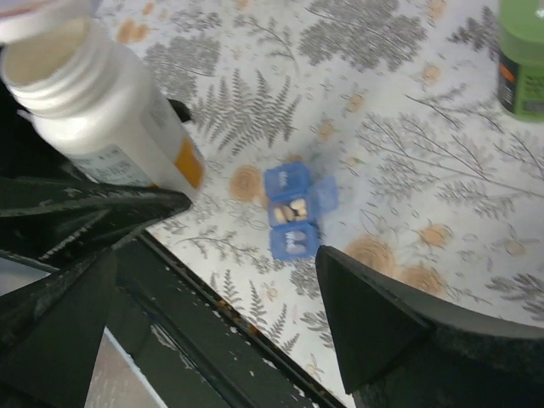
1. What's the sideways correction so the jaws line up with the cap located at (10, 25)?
left: 6.1 cm
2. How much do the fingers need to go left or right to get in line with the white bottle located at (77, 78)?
left: 4.5 cm
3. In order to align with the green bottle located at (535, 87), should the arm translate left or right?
right
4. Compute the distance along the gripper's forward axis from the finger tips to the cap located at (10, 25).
2.9 cm
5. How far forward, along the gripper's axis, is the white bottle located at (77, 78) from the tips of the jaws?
2.8 cm
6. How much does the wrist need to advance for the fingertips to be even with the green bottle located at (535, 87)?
10.4 cm
